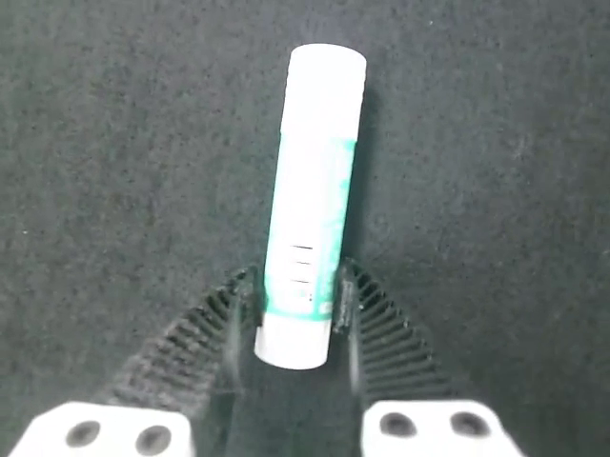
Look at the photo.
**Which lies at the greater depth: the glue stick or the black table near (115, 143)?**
The black table.

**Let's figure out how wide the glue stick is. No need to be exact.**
2 centimeters.

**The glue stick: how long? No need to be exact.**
10 centimeters.

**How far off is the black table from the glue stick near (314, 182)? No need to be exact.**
8 centimeters.

